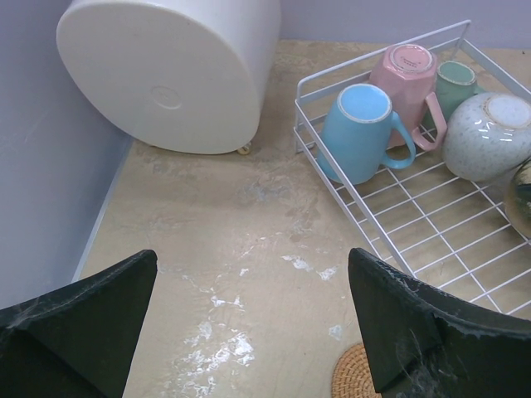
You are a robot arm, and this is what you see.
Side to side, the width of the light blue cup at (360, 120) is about 0.08m.
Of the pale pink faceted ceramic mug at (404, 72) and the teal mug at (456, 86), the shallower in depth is the pale pink faceted ceramic mug.
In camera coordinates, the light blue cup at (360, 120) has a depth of 0.33m.
